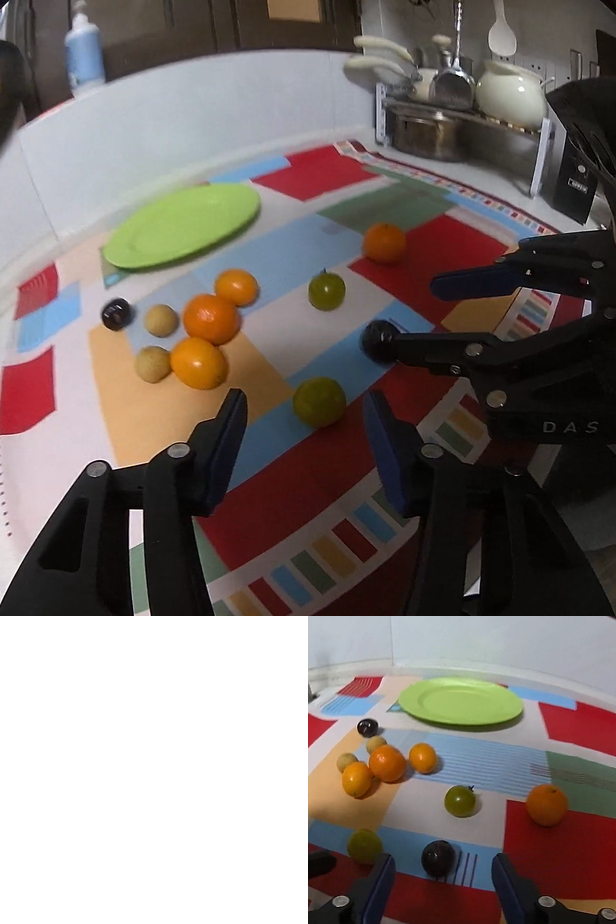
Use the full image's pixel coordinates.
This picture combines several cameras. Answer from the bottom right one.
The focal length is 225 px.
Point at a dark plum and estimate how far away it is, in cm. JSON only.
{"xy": [438, 859], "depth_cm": 15.5}
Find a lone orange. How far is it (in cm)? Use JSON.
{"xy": [546, 805], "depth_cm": 18.3}
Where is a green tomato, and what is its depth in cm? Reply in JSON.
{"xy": [458, 801], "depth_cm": 19.6}
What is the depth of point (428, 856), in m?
0.157
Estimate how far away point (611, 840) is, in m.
0.186
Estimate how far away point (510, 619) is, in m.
0.337
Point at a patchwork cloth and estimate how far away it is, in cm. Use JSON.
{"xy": [578, 857], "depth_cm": 17.6}
